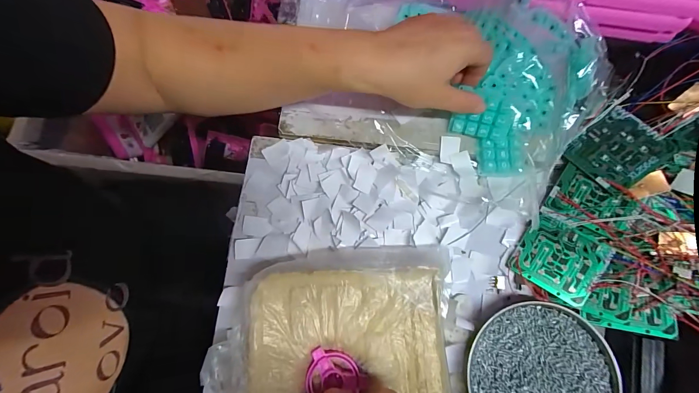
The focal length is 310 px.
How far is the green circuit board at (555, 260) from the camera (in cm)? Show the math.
Opposite edges: (523, 234), (598, 279)
True span: about 8.6 cm
Span in pixels = sqrt((598 - 523)^2 + (279 - 234)^2) = 87 px
Distance from the camera = focal length * true span / span in pixels = 310 * 8.6 / 87 = 30.6 cm
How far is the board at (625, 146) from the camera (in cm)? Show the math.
Opposite edges: (590, 126), (653, 171)
True span: about 7.7 cm
Span in pixels = sqrt((653 - 590)^2 + (171 - 126)^2) = 77 px
Distance from the camera = focal length * true span / span in pixels = 310 * 7.7 / 77 = 31.0 cm
